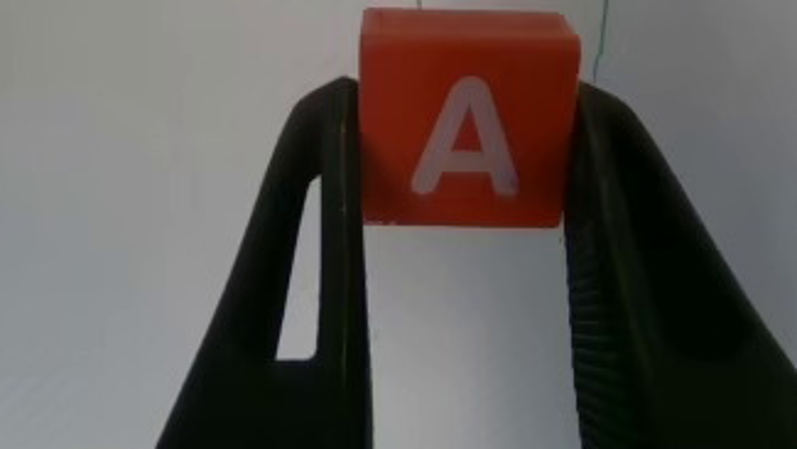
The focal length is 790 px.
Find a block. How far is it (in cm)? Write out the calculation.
Location: (464, 69)
Edges: (466, 223), (471, 10)
Apparent span = sqrt((471 - 466)^2 + (223 - 10)^2) = 213 px
Physical span ≈ 3.1 cm
Distance from the camera = focal length * physical span / apparent span = 790 * 3.1 / 213 = 11.5 cm
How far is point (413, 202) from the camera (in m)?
0.115
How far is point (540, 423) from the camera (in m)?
0.226
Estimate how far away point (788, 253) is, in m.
0.207
